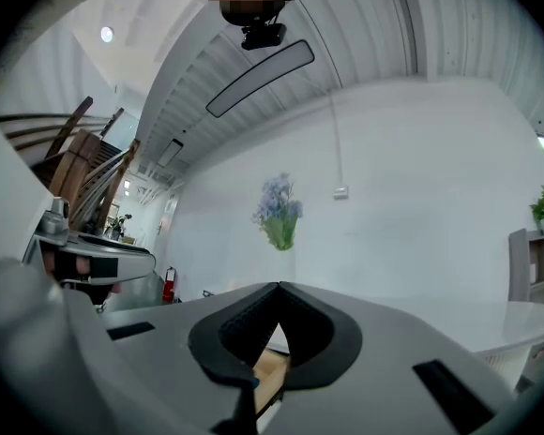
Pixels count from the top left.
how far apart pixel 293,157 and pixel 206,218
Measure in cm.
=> 124.1
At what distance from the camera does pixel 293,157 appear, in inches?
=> 45.1
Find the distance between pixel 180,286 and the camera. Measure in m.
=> 1.642
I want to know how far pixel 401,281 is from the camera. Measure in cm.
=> 49.4
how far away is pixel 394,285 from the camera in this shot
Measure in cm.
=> 51.0
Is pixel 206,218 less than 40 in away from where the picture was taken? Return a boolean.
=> false
